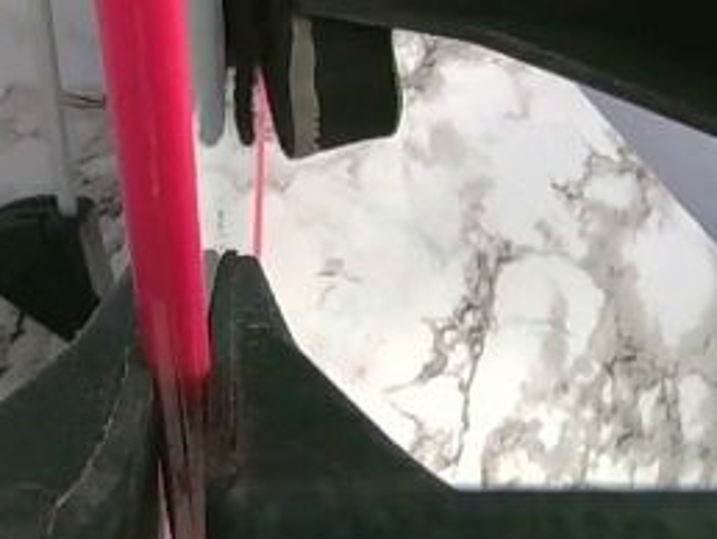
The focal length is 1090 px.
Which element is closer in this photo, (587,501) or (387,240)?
(587,501)

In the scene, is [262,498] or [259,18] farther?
[259,18]

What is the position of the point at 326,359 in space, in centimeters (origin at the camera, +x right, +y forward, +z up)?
(-1.1, 36.6, -2.9)

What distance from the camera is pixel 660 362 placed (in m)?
0.507

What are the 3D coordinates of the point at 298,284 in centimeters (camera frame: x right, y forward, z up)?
(-2.1, 37.4, -0.5)

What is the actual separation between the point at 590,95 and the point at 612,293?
0.147 m

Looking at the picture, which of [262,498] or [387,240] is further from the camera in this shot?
[387,240]

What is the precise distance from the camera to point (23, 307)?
291mm

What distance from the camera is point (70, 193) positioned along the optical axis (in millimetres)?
315

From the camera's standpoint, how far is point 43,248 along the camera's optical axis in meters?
0.292

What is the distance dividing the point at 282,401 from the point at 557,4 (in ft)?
0.266

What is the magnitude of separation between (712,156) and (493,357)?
0.836ft

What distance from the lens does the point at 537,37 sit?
6.02 inches

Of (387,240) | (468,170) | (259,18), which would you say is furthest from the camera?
(468,170)

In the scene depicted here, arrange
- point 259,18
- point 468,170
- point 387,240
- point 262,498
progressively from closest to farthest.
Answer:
point 262,498 < point 259,18 < point 387,240 < point 468,170

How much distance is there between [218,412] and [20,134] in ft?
0.812

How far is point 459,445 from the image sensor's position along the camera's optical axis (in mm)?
391

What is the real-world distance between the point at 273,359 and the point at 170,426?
0.73 inches

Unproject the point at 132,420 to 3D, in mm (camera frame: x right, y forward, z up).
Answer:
(-19, 91, -13)

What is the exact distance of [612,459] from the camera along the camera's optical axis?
0.447 m

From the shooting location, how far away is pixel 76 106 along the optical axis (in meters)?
0.340

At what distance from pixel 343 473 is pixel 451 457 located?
31.1 centimetres

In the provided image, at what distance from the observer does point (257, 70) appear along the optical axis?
0.158 metres
